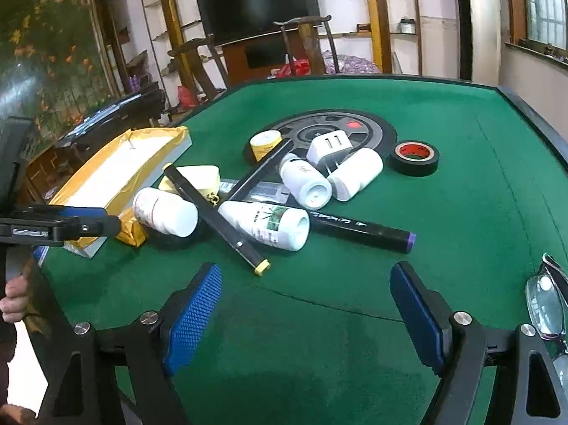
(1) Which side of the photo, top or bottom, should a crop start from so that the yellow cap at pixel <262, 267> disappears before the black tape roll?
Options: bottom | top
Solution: bottom
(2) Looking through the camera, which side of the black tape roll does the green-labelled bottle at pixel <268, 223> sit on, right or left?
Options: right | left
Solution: left
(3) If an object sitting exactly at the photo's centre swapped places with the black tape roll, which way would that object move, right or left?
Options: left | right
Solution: right
